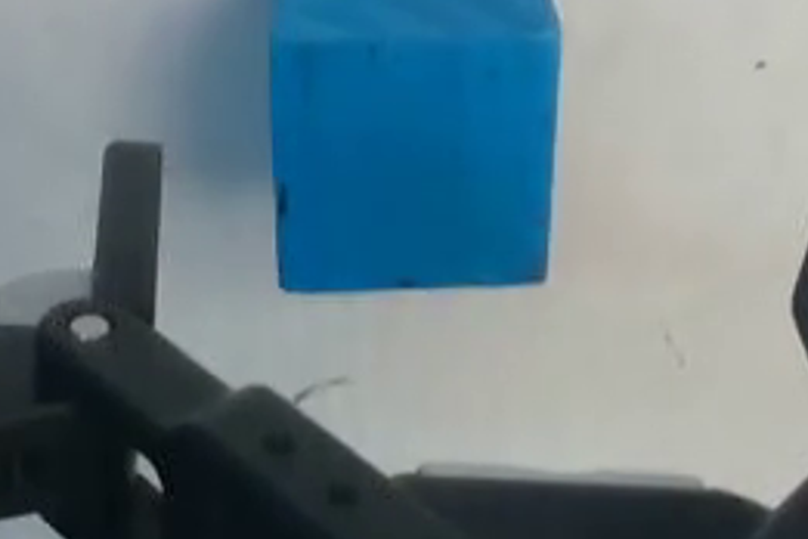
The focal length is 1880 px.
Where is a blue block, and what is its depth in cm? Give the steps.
Pixel: (413, 106)
Edges: (270, 111), (555, 111)
Size in the image = 555 - 270 = 285 px
Physical size ≈ 4.9 cm
Depth = focal length × physical size / size in the image = 1880 × 4.9 / 285 = 32.3 cm
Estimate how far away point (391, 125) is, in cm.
32.5
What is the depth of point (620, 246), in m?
0.393
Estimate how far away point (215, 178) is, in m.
0.387
